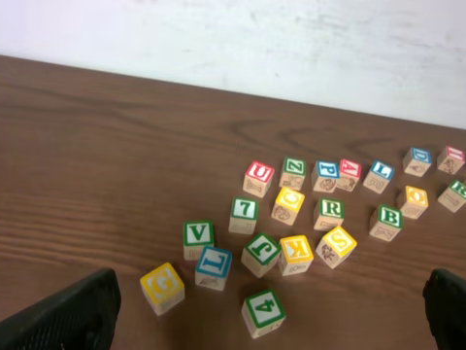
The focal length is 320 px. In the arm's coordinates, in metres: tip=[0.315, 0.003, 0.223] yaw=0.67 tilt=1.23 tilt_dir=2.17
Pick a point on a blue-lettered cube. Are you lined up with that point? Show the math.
Blue-lettered cube: at (216, 258)
Going straight down, the gripper lands: below the image
Offset right in the image ≈ -0.015 m
Offset up in the image ≈ 0.118 m
Image right, in the arm's axes = (cos(yaw), sin(yaw)) = (cos(0.67), sin(0.67)) = (0.784, 0.621)
Image up, in the arm's axes = (-sin(yaw), cos(yaw)) = (-0.621, 0.784)
Move = offset right × image right + offset up × image up = -0.015 × (0.784, 0.621) + 0.118 × (-0.621, 0.784) = (-0.085, 0.083) m
New position = tip + move = (0.315, 0.003) + (-0.085, 0.083) = (0.230, 0.086) m
Length of the move = √((-0.085)² + 0.083²) = 0.119 m
Lined up (within 0.02 m)? 0.119 ≥ 0.02, so no
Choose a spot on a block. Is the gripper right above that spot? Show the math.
Block: at (162, 283)
Going straight down, the gripper lands: below the image
Offset right in the image ≈ -0.061 m
Offset up in the image ≈ 0.088 m
Image right, in the arm's axes = (cos(yaw), sin(yaw)) = (cos(0.67), sin(0.67)) = (0.784, 0.621)
Image up, in the arm's axes = (-sin(yaw), cos(yaw)) = (-0.621, 0.784)
Move = offset right × image right + offset up × image up = -0.061 × (0.784, 0.621) + 0.088 × (-0.621, 0.784) = (-0.102, 0.031) m
New position = tip + move = (0.315, 0.003) + (-0.102, 0.031) = (0.213, 0.034) m
Length of the move = √((-0.102)² + 0.031²) = 0.107 m
Lined up (within 0.02 m)? 0.107 ≥ 0.02, so no
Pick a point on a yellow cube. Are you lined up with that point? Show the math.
Yellow cube: at (289, 200)
Going straight down, the gripper lands: below the image
Offset right in the image ≈ 0.063 m
Offset up in the image ≈ 0.202 m
Image right, in the arm's axes = (cos(yaw), sin(yaw)) = (cos(0.67), sin(0.67)) = (0.784, 0.621)
Image up, in the arm's axes = (-sin(yaw), cos(yaw)) = (-0.621, 0.784)
Move = offset right × image right + offset up × image up = 0.063 × (0.784, 0.621) + 0.202 × (-0.621, 0.784) = (-0.076, 0.197) m
New position = tip + move = (0.315, 0.003) + (-0.076, 0.197) = (0.239, 0.200) m
Length of the move = √((-0.076)² + 0.197²) = 0.211 m
Lined up (within 0.02 m)? 0.211 ≥ 0.02, so no
